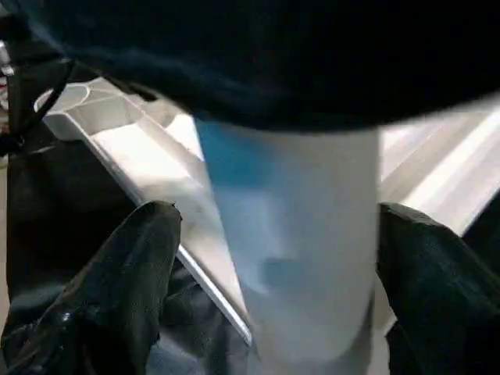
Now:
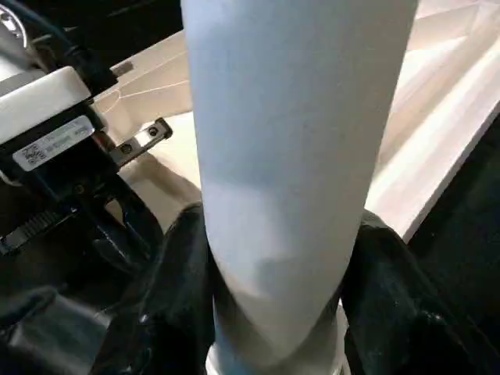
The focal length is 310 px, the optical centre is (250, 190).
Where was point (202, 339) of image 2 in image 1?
on the gripper
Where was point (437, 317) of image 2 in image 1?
on the gripper
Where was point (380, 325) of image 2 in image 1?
on the gripper
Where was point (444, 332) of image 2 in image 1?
on the gripper
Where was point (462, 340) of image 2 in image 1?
on the gripper
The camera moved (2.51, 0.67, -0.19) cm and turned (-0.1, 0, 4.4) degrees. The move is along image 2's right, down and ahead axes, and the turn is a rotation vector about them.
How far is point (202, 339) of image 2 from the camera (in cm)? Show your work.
Match in image 1: it moves with the camera, so can't triangulate
Depth by eye ≈ 6.4 cm
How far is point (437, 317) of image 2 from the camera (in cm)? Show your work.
Match in image 1: it moves with the camera, so can't triangulate
Depth by eye ≈ 5.5 cm
